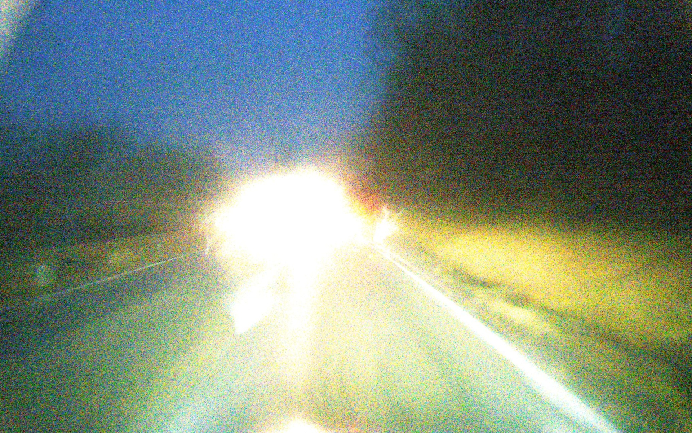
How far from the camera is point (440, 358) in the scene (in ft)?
20.7

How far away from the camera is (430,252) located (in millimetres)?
21660

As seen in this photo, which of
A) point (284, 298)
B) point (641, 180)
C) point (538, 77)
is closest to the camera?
point (284, 298)

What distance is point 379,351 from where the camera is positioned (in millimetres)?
6800

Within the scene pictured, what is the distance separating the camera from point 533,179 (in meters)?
19.9

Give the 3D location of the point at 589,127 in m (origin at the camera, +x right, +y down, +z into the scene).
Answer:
(6.33, -2.15, 15.47)

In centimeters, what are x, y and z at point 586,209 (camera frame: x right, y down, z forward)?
(571, -7, 1412)

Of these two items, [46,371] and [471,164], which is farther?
[471,164]

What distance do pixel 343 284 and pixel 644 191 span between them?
7114 millimetres

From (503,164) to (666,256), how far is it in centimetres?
1507

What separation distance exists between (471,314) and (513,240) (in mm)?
6710

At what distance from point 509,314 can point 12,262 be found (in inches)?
341

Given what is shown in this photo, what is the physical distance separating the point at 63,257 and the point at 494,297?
8946 millimetres

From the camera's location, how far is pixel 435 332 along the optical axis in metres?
7.72

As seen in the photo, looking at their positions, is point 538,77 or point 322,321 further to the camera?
point 538,77

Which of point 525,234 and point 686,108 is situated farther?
point 525,234

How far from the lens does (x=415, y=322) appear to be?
26.6 ft

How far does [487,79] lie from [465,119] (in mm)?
2838

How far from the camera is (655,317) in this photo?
7.12 meters

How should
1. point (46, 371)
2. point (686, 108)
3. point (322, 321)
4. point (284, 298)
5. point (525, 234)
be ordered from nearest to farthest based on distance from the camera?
point (46, 371) → point (322, 321) → point (284, 298) → point (686, 108) → point (525, 234)

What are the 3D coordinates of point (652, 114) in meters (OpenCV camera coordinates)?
(6.44, -2.00, 12.46)

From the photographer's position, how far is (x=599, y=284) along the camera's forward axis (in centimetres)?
911

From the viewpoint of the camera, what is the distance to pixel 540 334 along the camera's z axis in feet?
23.5
